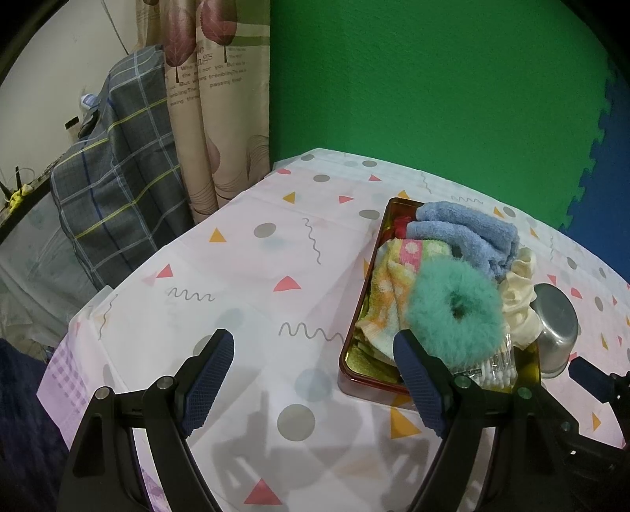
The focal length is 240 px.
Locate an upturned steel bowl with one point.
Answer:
(555, 327)

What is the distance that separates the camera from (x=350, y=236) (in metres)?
0.31

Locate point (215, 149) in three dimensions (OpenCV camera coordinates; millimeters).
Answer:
(-186, -224, 396)

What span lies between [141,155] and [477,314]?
76.8cm

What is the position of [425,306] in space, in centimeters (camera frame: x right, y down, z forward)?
(7.4, 2.5, 14.6)

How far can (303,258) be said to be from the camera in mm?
287

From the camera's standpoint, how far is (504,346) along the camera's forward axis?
5.47 inches

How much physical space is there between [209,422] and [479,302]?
0.23m

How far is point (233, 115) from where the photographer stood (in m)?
0.38

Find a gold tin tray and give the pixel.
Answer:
[356, 307]

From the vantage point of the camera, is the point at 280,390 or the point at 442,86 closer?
the point at 280,390

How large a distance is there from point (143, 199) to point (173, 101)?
0.31 metres

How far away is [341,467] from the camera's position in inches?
5.39

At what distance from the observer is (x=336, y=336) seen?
0.706 ft

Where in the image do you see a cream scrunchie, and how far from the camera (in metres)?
(520, 295), 0.151 metres

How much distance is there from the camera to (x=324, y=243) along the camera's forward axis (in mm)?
304

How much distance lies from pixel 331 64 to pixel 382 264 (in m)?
0.48

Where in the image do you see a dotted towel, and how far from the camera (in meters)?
[390, 284], 0.206 meters

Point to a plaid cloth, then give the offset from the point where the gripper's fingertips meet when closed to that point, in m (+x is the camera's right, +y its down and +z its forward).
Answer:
(118, 177), offset (-0.481, -0.257, 0.294)

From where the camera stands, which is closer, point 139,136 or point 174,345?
point 174,345

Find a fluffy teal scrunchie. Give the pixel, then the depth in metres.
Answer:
(457, 311), 0.146 metres

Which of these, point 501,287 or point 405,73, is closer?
point 501,287

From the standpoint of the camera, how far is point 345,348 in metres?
0.16
